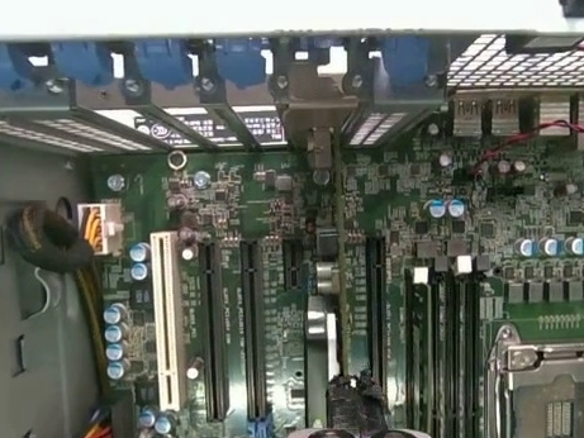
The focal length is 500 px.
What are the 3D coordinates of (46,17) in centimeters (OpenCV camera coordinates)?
(-4.6, -3.8, 9.9)

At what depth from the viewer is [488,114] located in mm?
233

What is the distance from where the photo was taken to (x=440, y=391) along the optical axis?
245mm

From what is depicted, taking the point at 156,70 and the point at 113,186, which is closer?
the point at 156,70

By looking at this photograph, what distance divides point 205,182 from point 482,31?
17.2 centimetres

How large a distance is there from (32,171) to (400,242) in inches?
6.55

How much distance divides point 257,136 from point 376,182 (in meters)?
0.07

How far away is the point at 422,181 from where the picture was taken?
24.5cm

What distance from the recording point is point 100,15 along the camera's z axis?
0.10 metres

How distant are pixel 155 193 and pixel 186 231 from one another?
2.7 centimetres

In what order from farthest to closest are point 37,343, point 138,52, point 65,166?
point 65,166
point 37,343
point 138,52

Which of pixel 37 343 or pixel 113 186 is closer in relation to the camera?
pixel 37 343

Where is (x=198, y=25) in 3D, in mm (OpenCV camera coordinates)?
(-18, -37, 98)

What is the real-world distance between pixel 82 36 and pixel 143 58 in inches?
1.08

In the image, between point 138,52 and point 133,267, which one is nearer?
point 138,52

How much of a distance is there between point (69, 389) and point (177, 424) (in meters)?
0.06

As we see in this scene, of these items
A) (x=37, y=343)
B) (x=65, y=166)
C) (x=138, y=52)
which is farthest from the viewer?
(x=65, y=166)

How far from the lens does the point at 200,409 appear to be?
251 millimetres

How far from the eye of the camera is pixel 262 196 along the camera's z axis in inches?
9.79

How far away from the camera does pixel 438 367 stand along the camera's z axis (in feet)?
0.80

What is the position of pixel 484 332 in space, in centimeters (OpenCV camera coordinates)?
(9.8, 5.8, 24.5)

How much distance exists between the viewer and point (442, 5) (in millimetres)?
96

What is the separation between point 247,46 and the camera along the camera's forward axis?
5.02 inches
